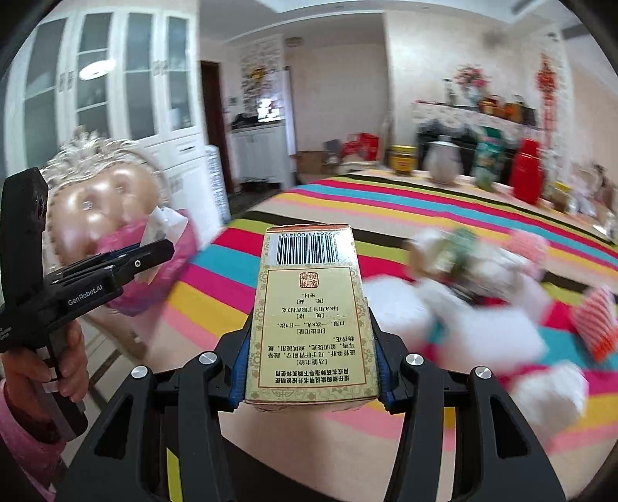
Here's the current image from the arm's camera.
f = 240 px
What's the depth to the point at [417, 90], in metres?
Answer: The camera is 2.034 m from the point at [417, 90].
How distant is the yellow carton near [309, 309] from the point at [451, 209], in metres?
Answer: Around 0.557 m, point to point.
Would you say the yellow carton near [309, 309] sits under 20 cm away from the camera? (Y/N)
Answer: Y
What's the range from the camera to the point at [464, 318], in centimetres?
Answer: The point at [464, 318] sits about 15.9 cm away.
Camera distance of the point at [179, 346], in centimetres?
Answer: Around 22.4 cm.
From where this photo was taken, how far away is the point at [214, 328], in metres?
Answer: The point at [214, 328] sits about 0.249 m away.
